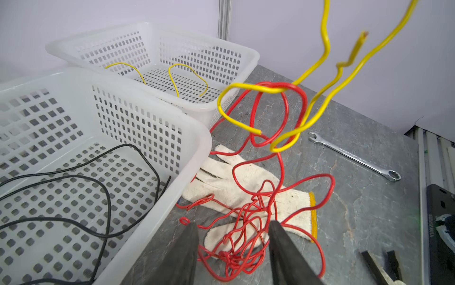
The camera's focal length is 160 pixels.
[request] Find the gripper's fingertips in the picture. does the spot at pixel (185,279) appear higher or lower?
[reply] The spot at pixel (185,279) is lower in the picture.
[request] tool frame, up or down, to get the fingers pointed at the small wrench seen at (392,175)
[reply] The gripper should go down.
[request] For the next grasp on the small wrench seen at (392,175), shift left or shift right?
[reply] For the small wrench seen at (392,175), it's right.
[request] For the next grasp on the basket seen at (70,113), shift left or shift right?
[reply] For the basket seen at (70,113), it's left.
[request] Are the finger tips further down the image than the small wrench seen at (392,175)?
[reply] Yes.
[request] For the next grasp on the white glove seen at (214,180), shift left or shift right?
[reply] For the white glove seen at (214,180), it's left.
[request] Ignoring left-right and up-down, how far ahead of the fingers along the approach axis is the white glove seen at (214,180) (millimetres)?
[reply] Approximately 135 millimetres.
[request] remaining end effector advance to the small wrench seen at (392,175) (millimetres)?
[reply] Looks like 187 millimetres.
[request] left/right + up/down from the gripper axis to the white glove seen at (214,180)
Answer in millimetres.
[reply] Go 23 millimetres to the left and 76 millimetres down.
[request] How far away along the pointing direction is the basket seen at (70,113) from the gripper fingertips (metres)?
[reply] 0.181 metres.
